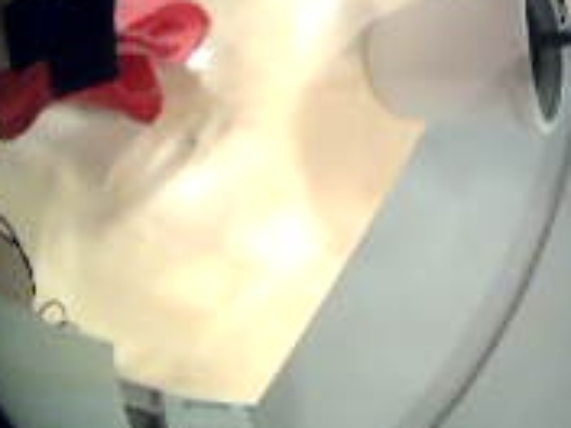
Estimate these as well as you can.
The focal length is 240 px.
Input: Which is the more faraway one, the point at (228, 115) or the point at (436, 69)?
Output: point at (228, 115)
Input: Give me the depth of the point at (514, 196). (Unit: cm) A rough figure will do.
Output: 48
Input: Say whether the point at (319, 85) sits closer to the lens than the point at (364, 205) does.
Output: yes
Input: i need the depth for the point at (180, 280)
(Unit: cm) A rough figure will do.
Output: 29
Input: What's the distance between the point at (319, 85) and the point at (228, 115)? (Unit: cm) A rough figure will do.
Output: 11
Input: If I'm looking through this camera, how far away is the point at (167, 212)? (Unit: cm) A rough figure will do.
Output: 27
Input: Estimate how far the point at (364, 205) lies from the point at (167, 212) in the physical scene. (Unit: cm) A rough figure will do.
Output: 25
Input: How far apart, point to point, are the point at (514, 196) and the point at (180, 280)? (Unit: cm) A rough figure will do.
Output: 78
